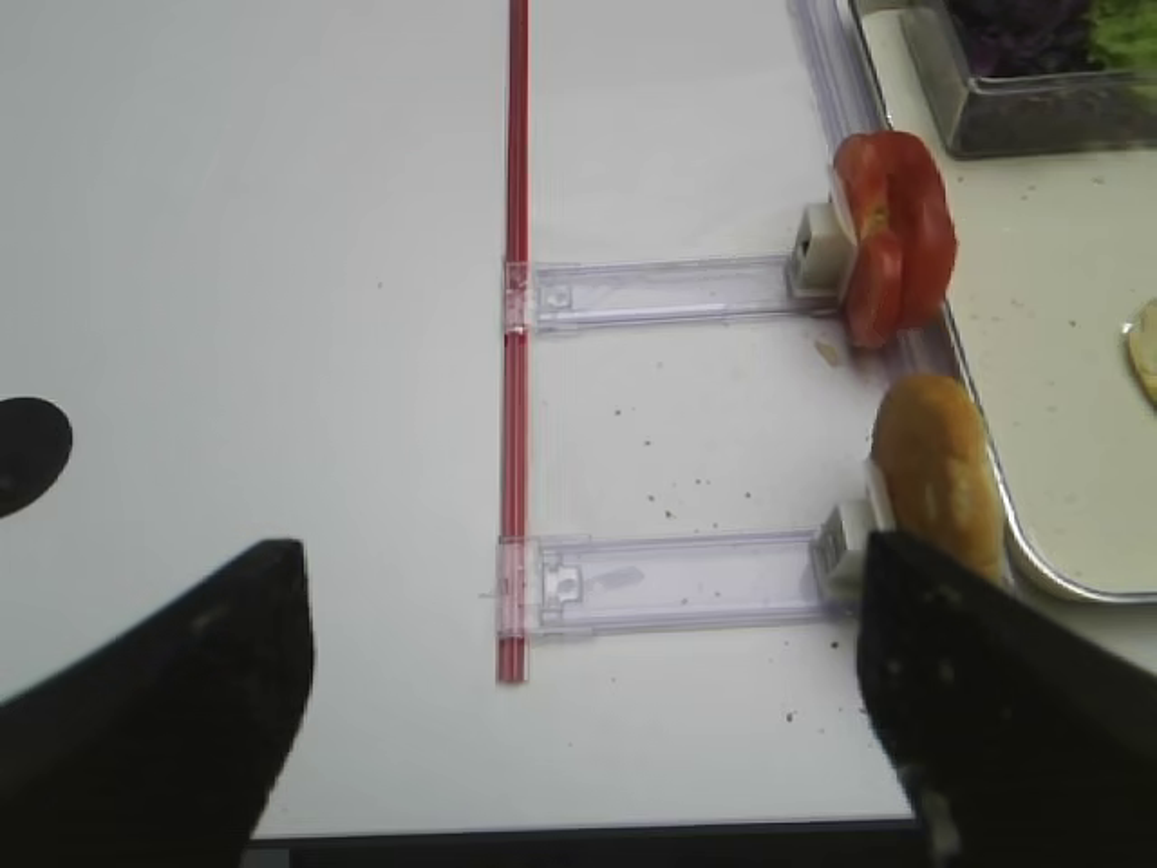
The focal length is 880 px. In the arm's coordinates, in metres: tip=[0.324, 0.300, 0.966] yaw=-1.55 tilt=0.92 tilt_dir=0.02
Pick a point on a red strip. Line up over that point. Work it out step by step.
Red strip: at (516, 366)
Spot straight below the gripper: (587, 798)
Offset right in the picture ≈ -0.029 m
Offset up in the picture ≈ 0.177 m
Picture right, in the arm's axes = (cos(yaw), sin(yaw)) = (cos(-1.55), sin(-1.55)) = (0.021, -1.000)
Picture up, in the arm's axes = (-sin(yaw), cos(yaw)) = (1.000, 0.021)
Move = offset right × picture right + offset up × picture up = -0.029 × (0.021, -1.000) + 0.177 × (1.000, 0.021) = (0.176, 0.033) m
Goal = tip + move = (0.324, 0.300) + (0.176, 0.033) = (0.500, 0.333) m
Length of the move = √(0.176² + 0.033²) = 0.179 m
Lined up before the move (within 0.02 m)? 0.179 ≥ 0.02, so no
